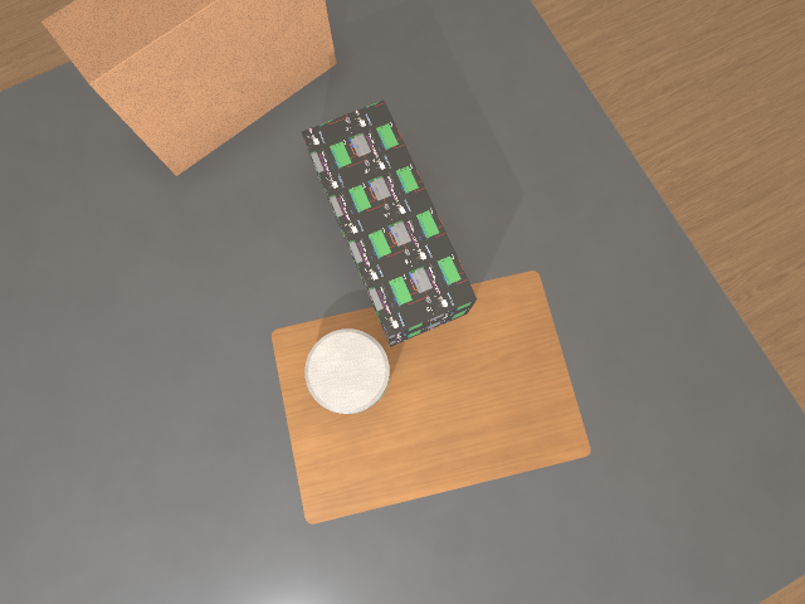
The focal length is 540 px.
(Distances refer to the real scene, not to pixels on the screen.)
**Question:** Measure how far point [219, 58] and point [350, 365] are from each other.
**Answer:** 12.7 inches

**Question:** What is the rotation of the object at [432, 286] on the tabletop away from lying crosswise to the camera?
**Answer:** 67 degrees

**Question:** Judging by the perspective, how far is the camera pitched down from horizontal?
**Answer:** 78 degrees

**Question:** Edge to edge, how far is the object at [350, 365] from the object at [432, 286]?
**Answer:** 0.3 inches

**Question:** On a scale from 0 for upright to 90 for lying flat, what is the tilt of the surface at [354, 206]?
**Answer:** 90 degrees

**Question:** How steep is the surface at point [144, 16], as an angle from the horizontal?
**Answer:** 0 degrees

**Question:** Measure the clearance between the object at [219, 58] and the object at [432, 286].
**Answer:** 3.5 inches

